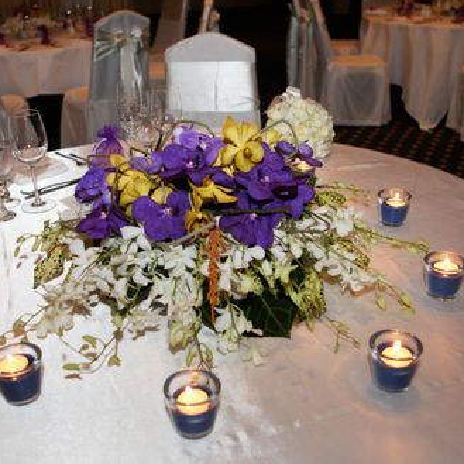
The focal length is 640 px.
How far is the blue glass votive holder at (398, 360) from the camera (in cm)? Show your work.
Edges: (394, 329), (394, 392)
Real size ~ 10.0 cm
Size in pixels = 392 - 329 = 63 px
Depth = focal length * real size / size in pixels = 640 * 10.0 / 63 = 101.6 cm
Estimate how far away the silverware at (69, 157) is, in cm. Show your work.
Edges: (56, 151), (84, 165)
Real size ~ 10.3 cm
Size in pixels = sqrt((84 - 56)**2 + (165 - 151)**2) = 31 px
Depth = focal length * real size / size in pixels = 640 * 10.3 / 31 = 212.6 cm
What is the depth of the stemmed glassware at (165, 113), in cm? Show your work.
Edges: (157, 85), (162, 145)
Real size ~ 16.9 cm
Size in pixels = sqrt((162 - 157)**2 + (145 - 85)**2) = 60 px
Depth = focal length * real size / size in pixels = 640 * 16.9 / 60 = 180.3 cm
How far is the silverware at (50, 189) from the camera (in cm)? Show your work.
Edges: (24, 196), (79, 180)
Real size ~ 16.6 cm
Size in pixels = sqrt((79 - 24)**2 + (196 - 180)**2) = 57 px
Depth = focal length * real size / size in pixels = 640 * 16.6 / 57 = 186.4 cm
